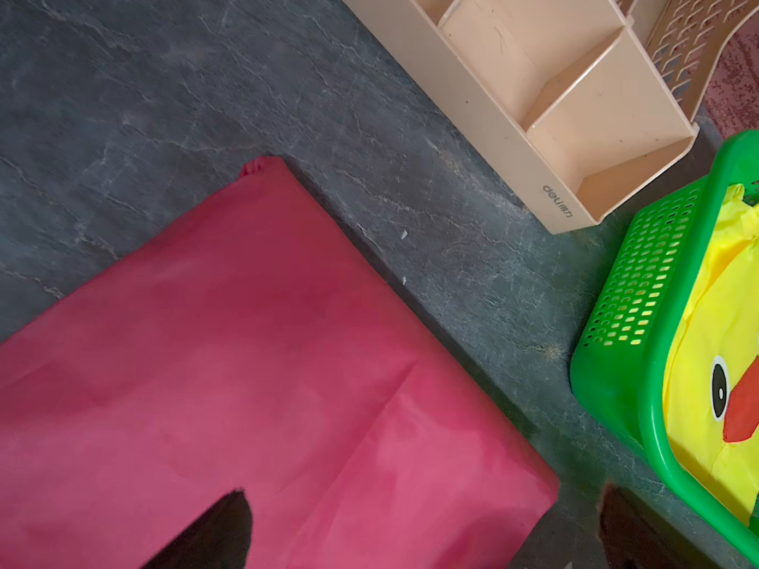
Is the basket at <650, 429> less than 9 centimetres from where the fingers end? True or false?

False.

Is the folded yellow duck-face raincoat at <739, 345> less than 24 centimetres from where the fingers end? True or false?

False.

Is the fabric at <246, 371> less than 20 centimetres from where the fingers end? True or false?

True.

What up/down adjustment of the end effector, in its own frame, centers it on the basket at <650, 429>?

Down: 6.8 centimetres.

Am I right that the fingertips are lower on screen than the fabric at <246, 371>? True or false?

True.

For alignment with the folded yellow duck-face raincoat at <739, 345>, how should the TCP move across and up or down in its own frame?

Right: 30.5 centimetres, down: 10.9 centimetres.

